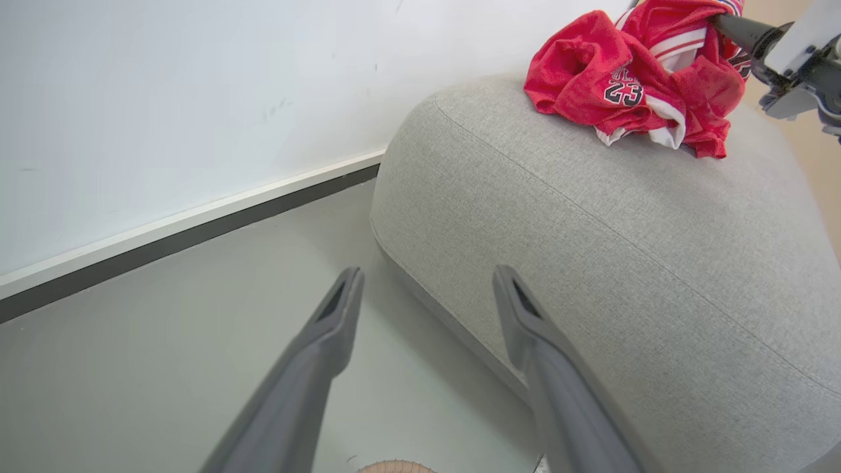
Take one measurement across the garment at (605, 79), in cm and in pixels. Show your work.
Actual size ≈ 21.9 cm
Opposite edges: (526, 79), (744, 79)
Apparent size = 744 − 526 = 218 px
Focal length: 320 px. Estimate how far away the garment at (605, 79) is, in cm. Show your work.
Distance = focal length × actual size ÷ apparent size = 320 × 21.9 ÷ 218 = 32.1 cm
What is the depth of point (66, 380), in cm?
36.8
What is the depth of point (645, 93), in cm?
31.8
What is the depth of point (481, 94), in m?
0.38
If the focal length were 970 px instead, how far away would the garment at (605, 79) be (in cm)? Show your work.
Distance = focal length × actual size ÷ apparent size = 970 × 21.9 ÷ 218 = 97.4 cm
